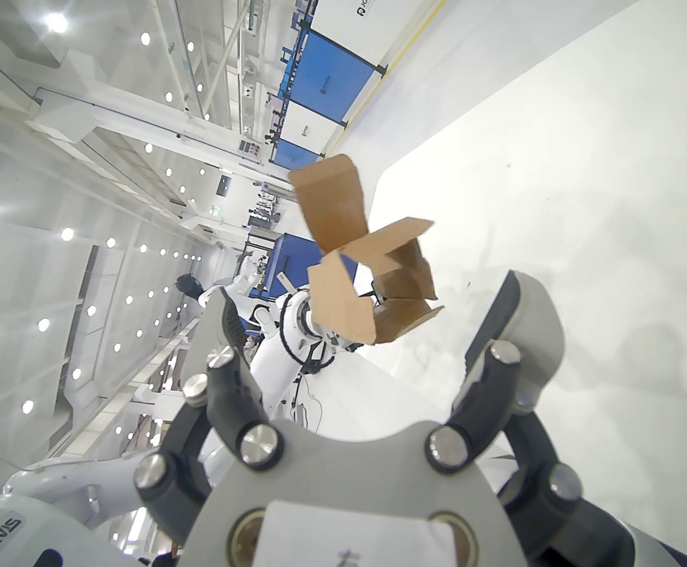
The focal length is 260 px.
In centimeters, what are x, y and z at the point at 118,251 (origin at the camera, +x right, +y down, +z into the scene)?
(-437.2, -46.6, 466.6)

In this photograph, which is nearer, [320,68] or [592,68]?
[592,68]

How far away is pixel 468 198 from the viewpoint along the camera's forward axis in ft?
1.61

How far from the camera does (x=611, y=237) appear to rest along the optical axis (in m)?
0.28

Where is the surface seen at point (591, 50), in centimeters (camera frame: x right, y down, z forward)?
(34.9, -32.8, 33.9)

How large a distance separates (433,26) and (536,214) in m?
3.32

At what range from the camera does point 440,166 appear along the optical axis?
0.60m

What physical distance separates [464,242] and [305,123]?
17.201 ft

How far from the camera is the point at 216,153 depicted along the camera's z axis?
410.4cm

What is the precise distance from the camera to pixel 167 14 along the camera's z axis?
372.2 centimetres

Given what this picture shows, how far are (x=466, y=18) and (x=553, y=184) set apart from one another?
2618mm

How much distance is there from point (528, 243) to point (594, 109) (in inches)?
7.63

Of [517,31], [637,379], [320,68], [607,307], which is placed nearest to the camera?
[637,379]

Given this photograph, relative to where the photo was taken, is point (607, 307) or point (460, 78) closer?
point (607, 307)

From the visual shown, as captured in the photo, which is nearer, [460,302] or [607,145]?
[607,145]

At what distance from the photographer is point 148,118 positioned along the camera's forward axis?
11.474ft

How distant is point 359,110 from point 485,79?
3.20 meters

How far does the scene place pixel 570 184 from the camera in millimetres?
329

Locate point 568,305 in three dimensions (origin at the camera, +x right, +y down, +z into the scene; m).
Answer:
(0.256, 0.034, 0.298)

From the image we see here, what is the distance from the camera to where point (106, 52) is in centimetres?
318.1

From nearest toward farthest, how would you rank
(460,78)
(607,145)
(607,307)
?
(607,307) → (607,145) → (460,78)

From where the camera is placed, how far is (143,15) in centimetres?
344.7

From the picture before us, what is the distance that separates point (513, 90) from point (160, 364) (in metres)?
7.26
